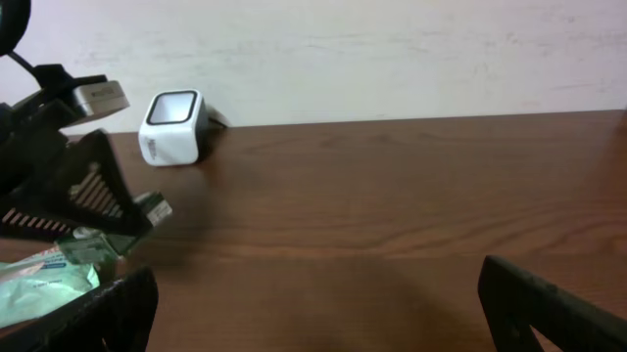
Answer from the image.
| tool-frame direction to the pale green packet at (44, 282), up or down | down |
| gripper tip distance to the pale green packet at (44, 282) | 297 millimeters |
